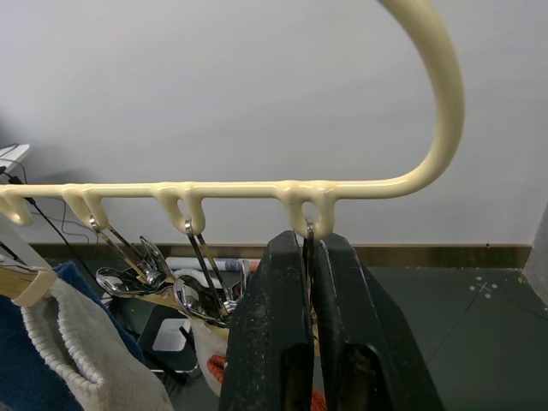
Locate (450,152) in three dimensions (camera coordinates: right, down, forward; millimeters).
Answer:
(41, -12, 77)

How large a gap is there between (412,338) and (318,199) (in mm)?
41

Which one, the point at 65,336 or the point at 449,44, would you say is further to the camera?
the point at 65,336

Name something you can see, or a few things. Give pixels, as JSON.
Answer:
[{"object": "metal clips", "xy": [162, 282]}]

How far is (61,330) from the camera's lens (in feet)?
0.537

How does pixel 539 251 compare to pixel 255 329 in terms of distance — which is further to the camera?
pixel 539 251

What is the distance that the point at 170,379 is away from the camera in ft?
2.836

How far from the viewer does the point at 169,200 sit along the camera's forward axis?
110 mm

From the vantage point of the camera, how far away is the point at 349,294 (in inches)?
2.69

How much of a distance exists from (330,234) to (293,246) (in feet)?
0.052

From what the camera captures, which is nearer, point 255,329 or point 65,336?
point 255,329

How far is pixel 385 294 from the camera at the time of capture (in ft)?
0.229

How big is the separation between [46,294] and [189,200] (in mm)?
116

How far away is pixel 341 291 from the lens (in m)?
0.069

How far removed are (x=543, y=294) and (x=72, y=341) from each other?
3.864ft

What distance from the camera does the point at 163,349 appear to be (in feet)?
2.955

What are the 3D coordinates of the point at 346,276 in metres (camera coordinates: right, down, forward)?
(0.016, 0.016, 0.073)

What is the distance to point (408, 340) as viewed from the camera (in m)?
0.062
